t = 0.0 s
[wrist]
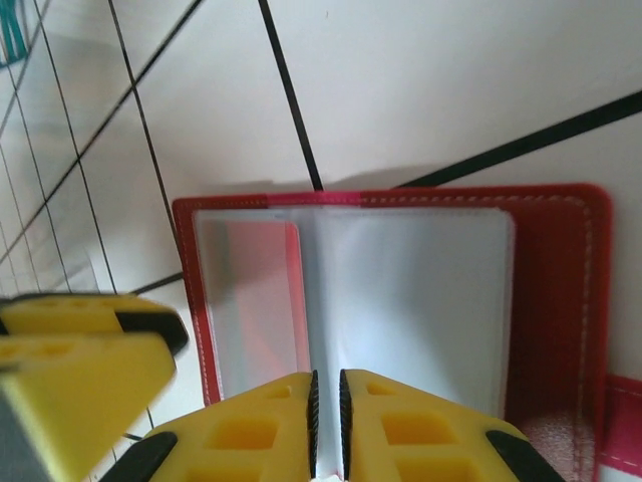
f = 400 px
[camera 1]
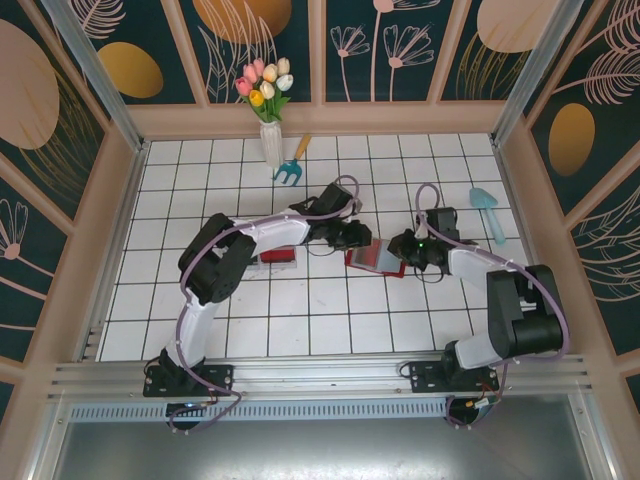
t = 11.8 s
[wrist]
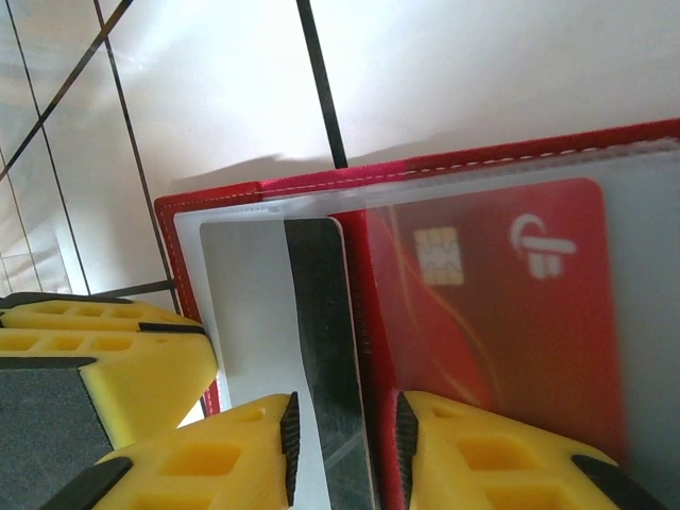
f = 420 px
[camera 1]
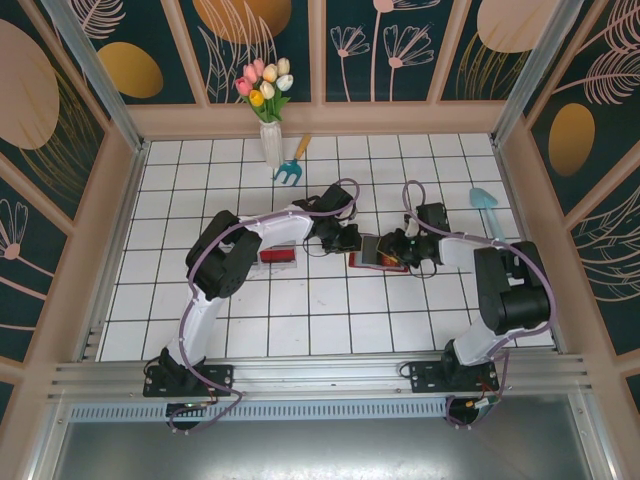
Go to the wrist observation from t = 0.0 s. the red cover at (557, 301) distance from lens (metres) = 0.09
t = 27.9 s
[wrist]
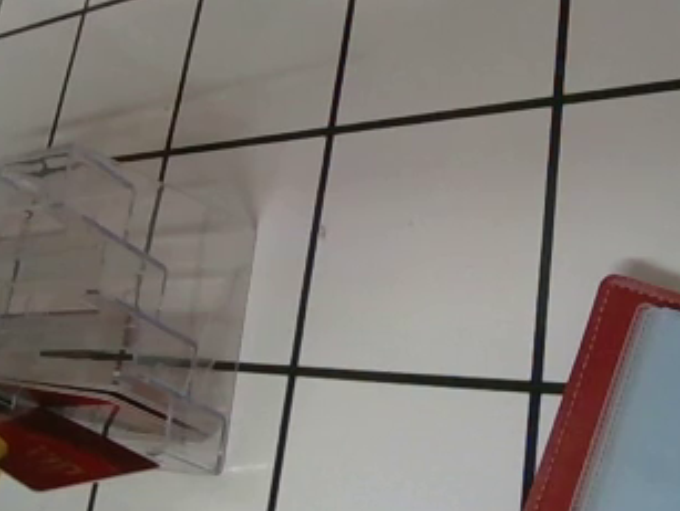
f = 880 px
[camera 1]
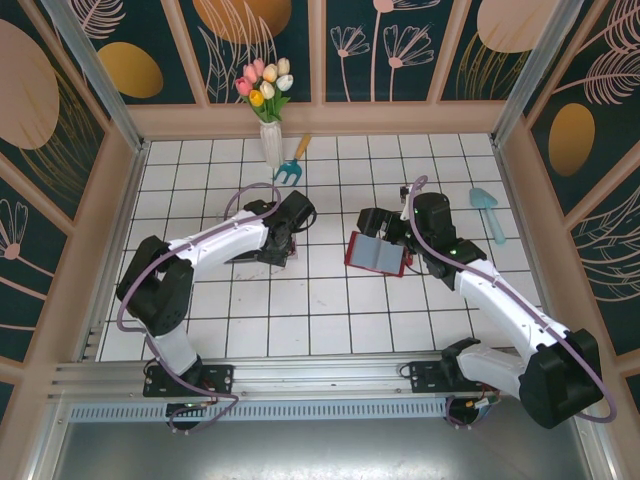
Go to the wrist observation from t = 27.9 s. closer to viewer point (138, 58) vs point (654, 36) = point (654, 36)
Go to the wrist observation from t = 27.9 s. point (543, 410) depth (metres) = 0.28
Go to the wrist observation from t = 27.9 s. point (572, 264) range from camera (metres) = 0.28
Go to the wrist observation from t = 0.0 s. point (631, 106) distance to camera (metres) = 0.08
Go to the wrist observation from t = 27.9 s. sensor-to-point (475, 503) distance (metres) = 0.28
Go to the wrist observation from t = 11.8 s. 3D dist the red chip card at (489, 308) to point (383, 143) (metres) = 0.04
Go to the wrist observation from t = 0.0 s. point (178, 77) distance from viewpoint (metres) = 0.17
